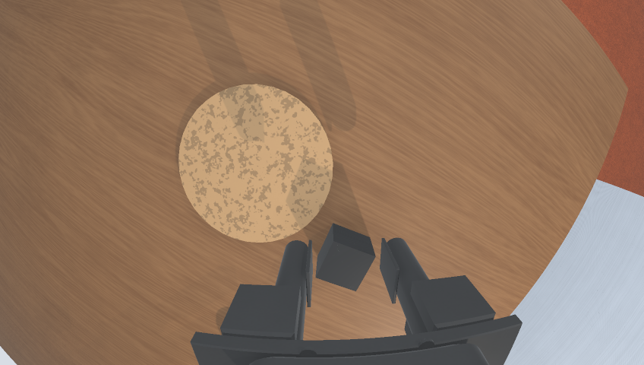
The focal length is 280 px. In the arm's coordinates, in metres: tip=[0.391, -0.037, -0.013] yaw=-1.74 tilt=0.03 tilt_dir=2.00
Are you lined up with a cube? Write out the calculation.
Cube: pixel (345, 258)
Going straight down, the gripper lands at: (345, 245)
Gap right in the picture ~ -0.001 m
Gap up in the picture ~ -0.008 m
Picture right, in the arm's axes = (cos(yaw), sin(yaw)) = (cos(-1.74), sin(-1.74)) = (-0.168, -0.986)
Picture up, in the arm's axes = (-sin(yaw), cos(yaw)) = (0.986, -0.168)
Move = gap right * picture right + gap up * picture up = -0.001 * (-0.168, -0.986) + (-0.008) * (0.986, -0.168) = (-0.008, 0.002) m
Target = tip + move = (0.391, -0.037) + (-0.008, 0.002) = (0.383, -0.035) m
Length of the move = sqrt((-0.008)**2 + 0.002**2) = 0.008 m
Lined up (within 0.02 m)? 0.008 < 0.02, so yes
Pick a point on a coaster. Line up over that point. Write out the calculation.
Coaster: pixel (255, 163)
Going straight down, the gripper lands at: (345, 245)
Gap right in the picture ~ -0.055 m
Gap up in the picture ~ 0.044 m
Picture right, in the arm's axes = (cos(yaw), sin(yaw)) = (cos(-1.74), sin(-1.74)) = (-0.168, -0.986)
Picture up, in the arm's axes = (-sin(yaw), cos(yaw)) = (0.986, -0.168)
Move = gap right * picture right + gap up * picture up = -0.055 * (-0.168, -0.986) + 0.044 * (0.986, -0.168) = (0.053, 0.047) m
Target = tip + move = (0.391, -0.037) + (0.053, 0.047) = (0.444, 0.010) m
Length of the move = sqrt(0.053**2 + 0.047**2) = 0.071 m
Already lined up (within 0.02 m)? 0.071 >= 0.02, so no
